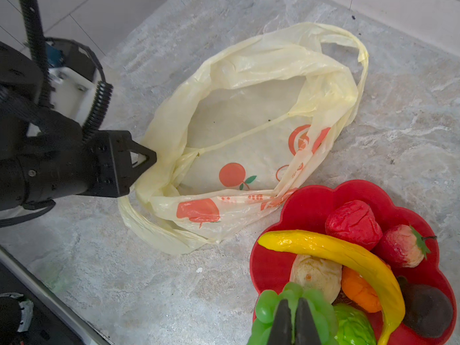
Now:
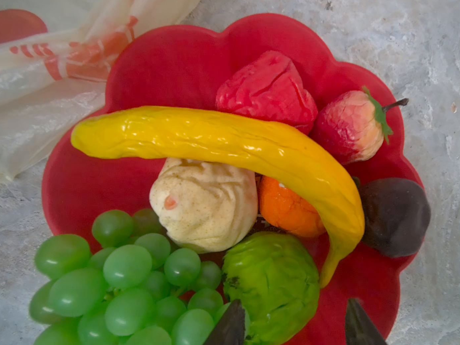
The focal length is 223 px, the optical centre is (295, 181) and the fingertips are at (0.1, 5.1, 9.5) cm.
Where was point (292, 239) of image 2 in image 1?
[361, 312]
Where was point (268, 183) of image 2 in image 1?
[349, 273]
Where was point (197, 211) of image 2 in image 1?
[317, 284]
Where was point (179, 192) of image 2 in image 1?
[312, 273]
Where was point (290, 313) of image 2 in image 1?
out of view
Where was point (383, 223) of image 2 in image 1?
[415, 314]
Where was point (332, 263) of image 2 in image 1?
[385, 336]
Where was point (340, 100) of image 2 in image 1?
[395, 230]
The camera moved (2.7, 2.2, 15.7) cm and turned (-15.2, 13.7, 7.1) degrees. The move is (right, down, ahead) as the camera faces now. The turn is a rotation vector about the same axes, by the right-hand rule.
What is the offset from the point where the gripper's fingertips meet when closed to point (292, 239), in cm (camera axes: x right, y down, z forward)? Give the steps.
Match in image 1: (361, 312)
Lens distortion: small
Without the rotation = (361, 312) rotated by (15.2, -13.7, -7.1) degrees = (312, 233)
Disparity in x = 312 - 292 = 20 px
Pixels from centre = 312 - 295 = 17 px
Depth = (focal length * move right - pixels from centre * move ahead) / disparity = (223 * 2.7 - 17 * 15.7) / 20 = (602.1 - 266.9) / 20 = 335.2 / 20 = 16.8 cm
Right of the camera ≈ -0.2 cm
Down from the camera ≈ 4.0 cm
From the fingertips = (right, down, depth) - fingertips = (-0.2, 4.0, 16.8) - (0.1, 5.1, 9.5) = (-0.3, -1.1, 7.3) cm
Between the fingers? no
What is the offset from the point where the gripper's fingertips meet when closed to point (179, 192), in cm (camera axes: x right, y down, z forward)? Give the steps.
Match in image 1: (312, 273)
Lens distortion: small
Without the rotation = (312, 273) rotated by (15.2, -13.7, -7.1) degrees = (266, 210)
Disparity in x = 266 - 179 = 87 px
Pixels from centre = 266 - 295 = -29 px
Depth = (focal length * move right - pixels from centre * move ahead) / disparity = (223 * 2.7 - (-29) * 15.7) / 87 = (602.1 - (-455.3)) / 87 = 1057.4 / 87 = 12.2 cm
Right of the camera = (x - centre x) * depth / focal length = (179 - 295) * 12.2 / 223 = -6.3 cm
Down from the camera = (y - centre y) * depth / focal length = (192 - 181) * 12.2 / 223 = 0.6 cm
From the fingertips = (right, down, depth) - fingertips = (-6.3, 0.6, 12.2) - (0.1, 5.1, 9.5) = (-6.4, -4.5, 2.7) cm
Between the fingers? no
